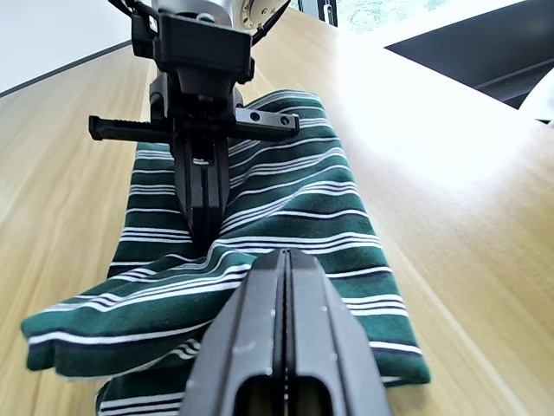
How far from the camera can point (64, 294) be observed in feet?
0.55

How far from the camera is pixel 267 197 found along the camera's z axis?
0.17m

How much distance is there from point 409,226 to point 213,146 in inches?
5.13

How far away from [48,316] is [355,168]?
17.7cm

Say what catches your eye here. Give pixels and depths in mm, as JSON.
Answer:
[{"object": "fabric", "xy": [286, 186], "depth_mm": 178}]

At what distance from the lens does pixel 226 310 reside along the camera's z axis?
0.197 feet

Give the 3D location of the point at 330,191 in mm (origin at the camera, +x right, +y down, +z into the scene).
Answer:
(29, -20, 158)

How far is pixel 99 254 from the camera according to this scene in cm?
18.2

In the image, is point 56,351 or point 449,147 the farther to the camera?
point 449,147

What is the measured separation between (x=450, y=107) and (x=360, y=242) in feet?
0.57

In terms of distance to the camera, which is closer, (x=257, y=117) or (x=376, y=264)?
(x=376, y=264)

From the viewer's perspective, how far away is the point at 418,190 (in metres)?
0.16

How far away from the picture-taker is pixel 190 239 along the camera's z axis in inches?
6.64

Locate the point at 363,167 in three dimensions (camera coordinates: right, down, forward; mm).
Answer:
(57, -40, 183)

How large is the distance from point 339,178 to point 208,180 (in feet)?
0.27

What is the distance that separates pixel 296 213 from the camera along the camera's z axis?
0.13 m

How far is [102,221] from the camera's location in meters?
0.20

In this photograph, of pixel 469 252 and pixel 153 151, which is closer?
pixel 469 252
